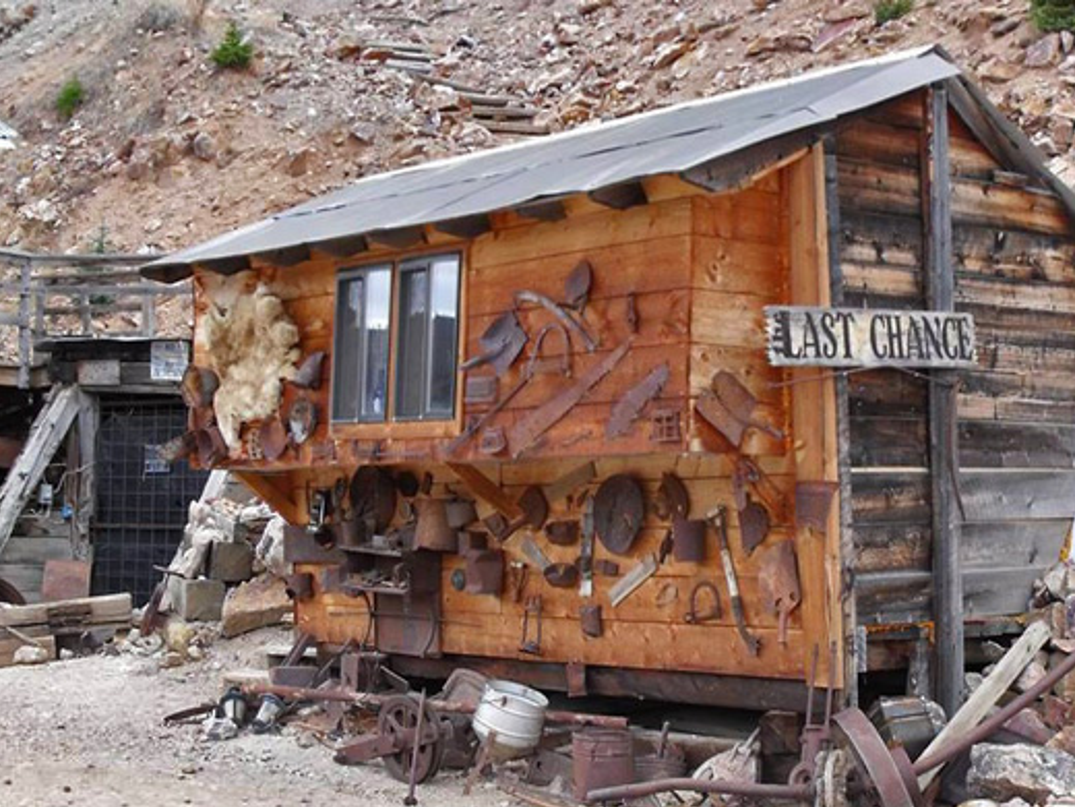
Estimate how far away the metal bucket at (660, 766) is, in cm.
1067.2
